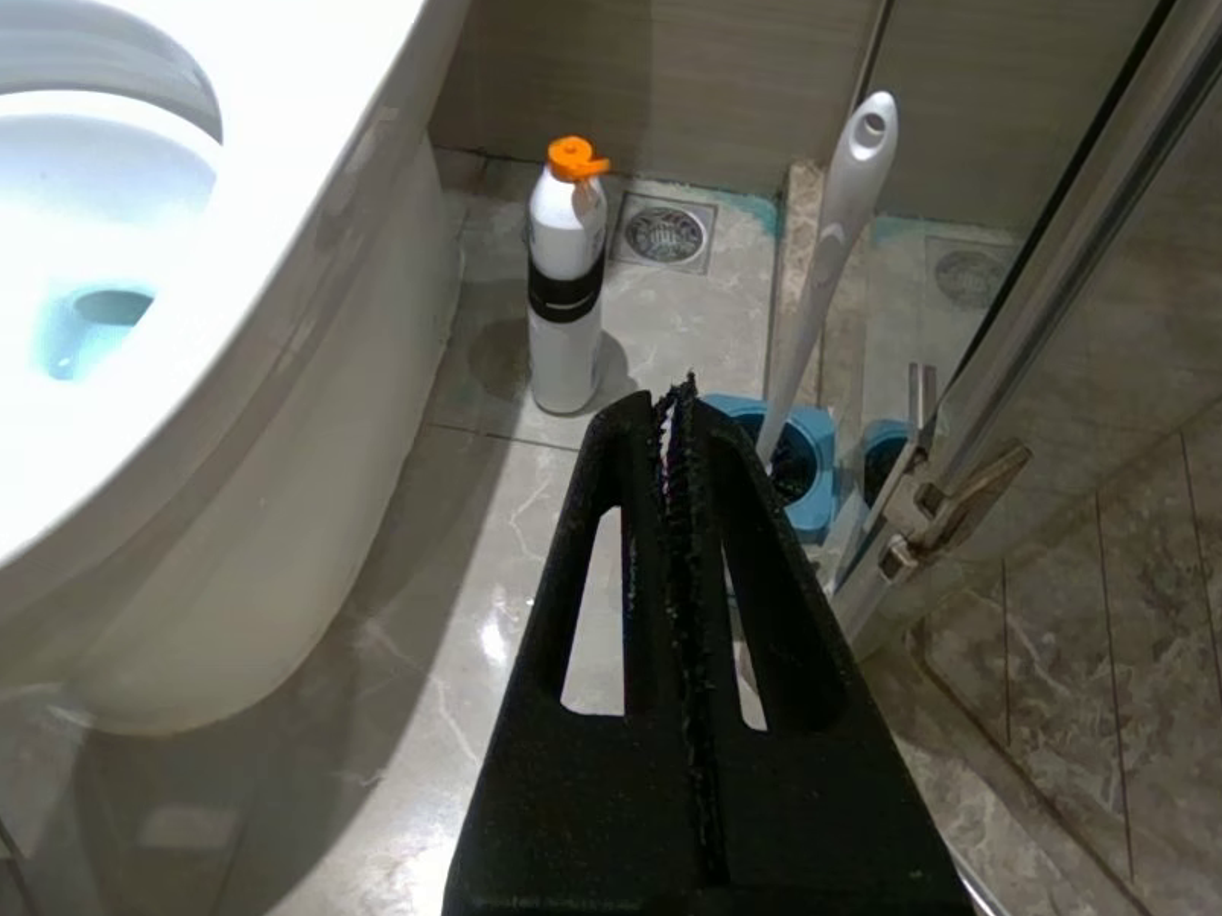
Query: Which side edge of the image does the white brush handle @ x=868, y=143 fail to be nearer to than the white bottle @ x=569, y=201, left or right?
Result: left
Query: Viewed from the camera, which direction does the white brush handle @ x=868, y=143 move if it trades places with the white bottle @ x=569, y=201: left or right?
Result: left
